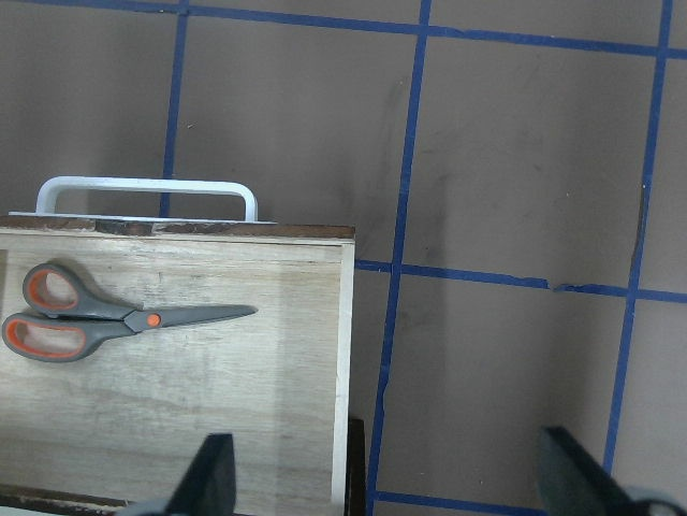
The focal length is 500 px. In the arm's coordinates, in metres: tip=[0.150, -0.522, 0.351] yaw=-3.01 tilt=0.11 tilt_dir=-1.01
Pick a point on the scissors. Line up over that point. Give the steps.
Scissors: at (82, 319)
Spot straight below the gripper: (374, 316)
Error right in the picture: about -0.236 m
Error up in the picture: about 0.013 m
Picture right, in the arm's axes = (cos(yaw), sin(yaw)) = (cos(-3.01), sin(-3.01)) = (-0.991, -0.131)
Picture up, in the arm's axes = (-sin(yaw), cos(yaw)) = (0.131, -0.991)
Move = error right * picture right + error up * picture up = -0.236 * (-0.991, -0.131) + 0.013 * (0.131, -0.991) = (0.236, 0.018) m
Goal = tip + move = (0.150, -0.522) + (0.236, 0.018) = (0.386, -0.504) m
Length of the move = sqrt(0.236^2 + 0.018^2) = 0.237 m
Lined up to begin with (within 0.02 m)? 0.237 >= 0.02, so no
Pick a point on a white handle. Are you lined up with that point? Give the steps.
White handle: at (54, 187)
Spot straight below the gripper: (374, 316)
Error right in the picture: about -0.247 m
Error up in the picture: about 0.118 m
Picture right, in the arm's axes = (cos(yaw), sin(yaw)) = (cos(-3.01), sin(-3.01)) = (-0.991, -0.131)
Picture up, in the arm's axes = (-sin(yaw), cos(yaw)) = (0.131, -0.991)
Move = error right * picture right + error up * picture up = -0.247 * (-0.991, -0.131) + 0.118 * (0.131, -0.991) = (0.260, -0.085) m
Goal = tip + move = (0.150, -0.522) + (0.260, -0.085) = (0.410, -0.607) m
Length of the move = sqrt(0.260^2 + (-0.085)^2) = 0.274 m
Lined up (within 0.02 m)? 0.274 >= 0.02, so no
